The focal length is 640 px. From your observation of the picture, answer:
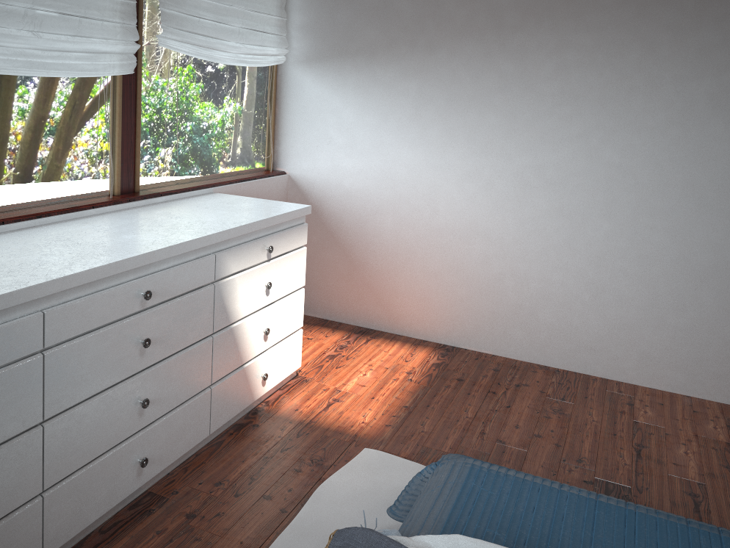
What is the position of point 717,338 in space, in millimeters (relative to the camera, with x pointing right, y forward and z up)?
(1765, 3327, -313)

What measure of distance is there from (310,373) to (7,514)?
5.61 feet

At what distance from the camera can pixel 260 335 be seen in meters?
2.93

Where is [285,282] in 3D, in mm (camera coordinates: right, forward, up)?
(-374, 3059, -36)

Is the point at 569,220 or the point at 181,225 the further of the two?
the point at 569,220

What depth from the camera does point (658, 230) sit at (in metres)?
3.30

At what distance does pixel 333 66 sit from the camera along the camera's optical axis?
3.79 metres

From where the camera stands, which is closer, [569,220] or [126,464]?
[126,464]

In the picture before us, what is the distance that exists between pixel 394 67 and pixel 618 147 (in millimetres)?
1318

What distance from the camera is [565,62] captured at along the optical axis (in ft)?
10.7

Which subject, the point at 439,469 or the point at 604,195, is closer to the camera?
the point at 439,469

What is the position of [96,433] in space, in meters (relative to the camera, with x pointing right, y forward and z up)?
(-0.83, 2.11, -0.49)

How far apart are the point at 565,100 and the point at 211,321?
2134 mm

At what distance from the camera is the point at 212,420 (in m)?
2.70

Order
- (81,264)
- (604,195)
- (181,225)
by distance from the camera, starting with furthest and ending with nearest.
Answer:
1. (604,195)
2. (181,225)
3. (81,264)

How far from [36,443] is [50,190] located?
3.68 feet

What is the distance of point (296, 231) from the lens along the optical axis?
121 inches

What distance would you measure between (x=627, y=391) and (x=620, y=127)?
4.46ft

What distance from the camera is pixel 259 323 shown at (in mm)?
2908

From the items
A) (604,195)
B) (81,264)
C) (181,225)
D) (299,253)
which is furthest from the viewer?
(604,195)

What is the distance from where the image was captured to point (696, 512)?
8.28 feet

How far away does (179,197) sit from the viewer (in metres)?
3.14

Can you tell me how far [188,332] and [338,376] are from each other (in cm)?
116
